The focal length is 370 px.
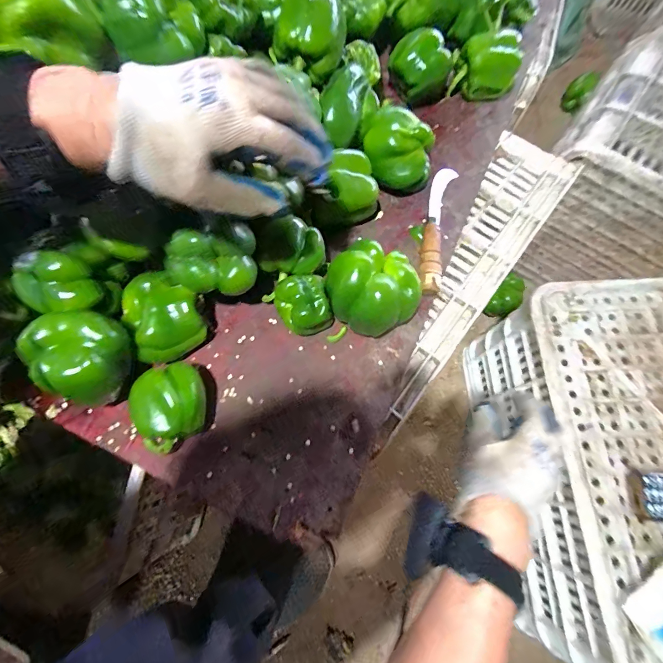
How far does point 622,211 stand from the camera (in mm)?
579

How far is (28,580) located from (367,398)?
49.0 centimetres

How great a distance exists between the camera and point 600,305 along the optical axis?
52.5 centimetres

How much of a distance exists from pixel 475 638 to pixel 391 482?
0.453 metres

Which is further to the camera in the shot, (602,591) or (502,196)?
(502,196)

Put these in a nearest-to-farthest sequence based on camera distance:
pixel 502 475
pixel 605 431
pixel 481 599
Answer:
pixel 481 599
pixel 502 475
pixel 605 431

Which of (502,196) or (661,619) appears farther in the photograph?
(502,196)

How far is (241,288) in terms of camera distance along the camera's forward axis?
14.64 inches

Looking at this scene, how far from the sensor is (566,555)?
1.595ft

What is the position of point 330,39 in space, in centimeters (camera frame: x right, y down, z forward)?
(-0.2, -32.9, 41.7)

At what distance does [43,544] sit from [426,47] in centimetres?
80.7

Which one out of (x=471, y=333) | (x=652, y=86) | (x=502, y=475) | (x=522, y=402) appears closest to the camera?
(x=502, y=475)

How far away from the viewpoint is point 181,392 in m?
0.351

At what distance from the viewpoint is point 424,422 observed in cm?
73.1

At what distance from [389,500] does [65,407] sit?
1.780 feet

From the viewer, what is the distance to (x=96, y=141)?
0.724 ft

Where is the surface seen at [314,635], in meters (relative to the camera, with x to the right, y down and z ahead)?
(-0.029, 0.505, 0.616)

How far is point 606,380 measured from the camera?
48.8 centimetres

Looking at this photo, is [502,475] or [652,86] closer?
[502,475]

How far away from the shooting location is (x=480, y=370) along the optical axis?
722mm

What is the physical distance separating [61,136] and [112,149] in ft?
0.089

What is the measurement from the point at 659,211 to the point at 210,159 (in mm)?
641

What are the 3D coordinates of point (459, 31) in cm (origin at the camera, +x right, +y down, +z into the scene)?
(17.9, -42.1, 51.9)
